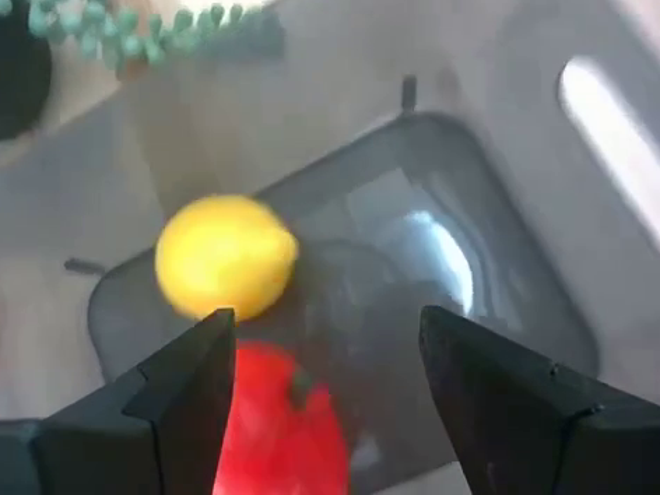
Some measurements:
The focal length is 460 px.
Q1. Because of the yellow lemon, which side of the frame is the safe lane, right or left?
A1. right

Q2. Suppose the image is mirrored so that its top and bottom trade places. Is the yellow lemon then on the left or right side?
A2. left

